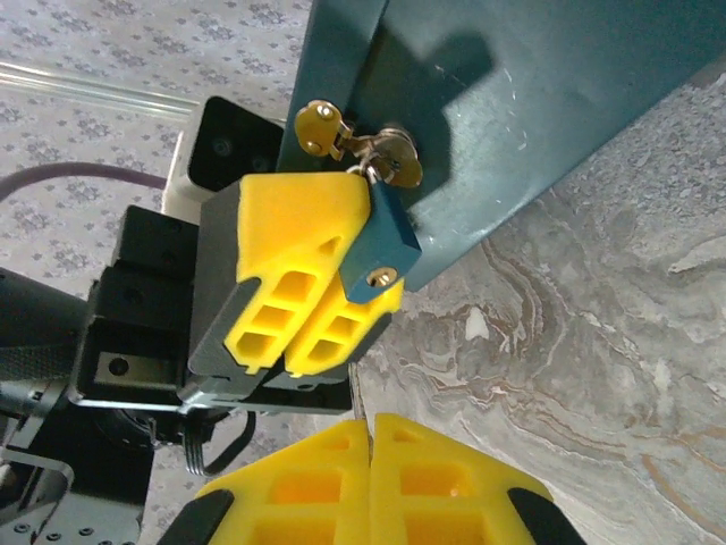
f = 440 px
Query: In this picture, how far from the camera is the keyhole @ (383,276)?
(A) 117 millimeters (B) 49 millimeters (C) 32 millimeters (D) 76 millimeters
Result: A
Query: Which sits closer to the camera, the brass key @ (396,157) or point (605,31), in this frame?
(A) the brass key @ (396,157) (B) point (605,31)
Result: B
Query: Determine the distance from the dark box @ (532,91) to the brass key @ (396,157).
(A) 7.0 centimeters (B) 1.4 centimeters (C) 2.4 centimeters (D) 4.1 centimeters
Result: D
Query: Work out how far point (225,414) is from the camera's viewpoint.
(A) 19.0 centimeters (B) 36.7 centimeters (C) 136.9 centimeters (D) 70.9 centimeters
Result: A
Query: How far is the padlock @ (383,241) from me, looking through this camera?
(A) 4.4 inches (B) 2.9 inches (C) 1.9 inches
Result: A
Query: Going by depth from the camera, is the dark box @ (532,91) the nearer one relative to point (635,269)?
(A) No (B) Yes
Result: B
